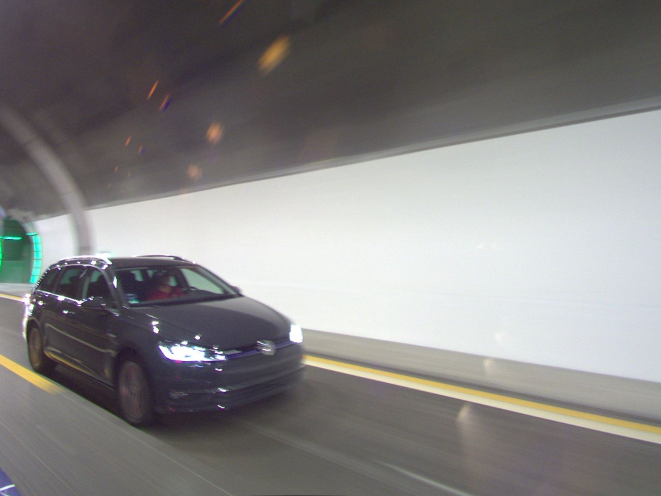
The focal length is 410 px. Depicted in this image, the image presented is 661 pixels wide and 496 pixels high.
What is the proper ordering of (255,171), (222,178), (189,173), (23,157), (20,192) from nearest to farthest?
(255,171) < (222,178) < (189,173) < (23,157) < (20,192)

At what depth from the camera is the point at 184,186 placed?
10309 mm

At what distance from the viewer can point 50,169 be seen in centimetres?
1387

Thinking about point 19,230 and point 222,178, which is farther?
point 19,230

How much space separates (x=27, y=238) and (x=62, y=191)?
9932 millimetres

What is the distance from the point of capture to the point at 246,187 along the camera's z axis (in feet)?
29.7

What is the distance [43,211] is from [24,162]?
2432 millimetres

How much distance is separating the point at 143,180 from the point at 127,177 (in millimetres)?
655

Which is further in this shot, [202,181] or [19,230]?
[19,230]

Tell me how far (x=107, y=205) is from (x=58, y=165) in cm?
264

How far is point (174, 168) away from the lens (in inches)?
403

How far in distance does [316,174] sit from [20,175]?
14388 millimetres

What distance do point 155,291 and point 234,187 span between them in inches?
151

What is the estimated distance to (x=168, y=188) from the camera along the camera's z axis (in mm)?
10694

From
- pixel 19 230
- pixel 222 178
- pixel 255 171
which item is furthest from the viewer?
pixel 19 230

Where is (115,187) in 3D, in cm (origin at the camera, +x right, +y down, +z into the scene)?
(-661, -182, 1221)

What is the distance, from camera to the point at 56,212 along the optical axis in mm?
15585

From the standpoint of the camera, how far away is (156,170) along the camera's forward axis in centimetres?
1064

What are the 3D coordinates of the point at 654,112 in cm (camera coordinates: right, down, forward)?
(363, -149, 494)

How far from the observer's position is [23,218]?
18018 millimetres

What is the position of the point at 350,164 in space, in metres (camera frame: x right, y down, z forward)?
(0.34, -1.43, 7.31)

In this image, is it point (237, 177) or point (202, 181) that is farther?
point (202, 181)

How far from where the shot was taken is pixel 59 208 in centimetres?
1537
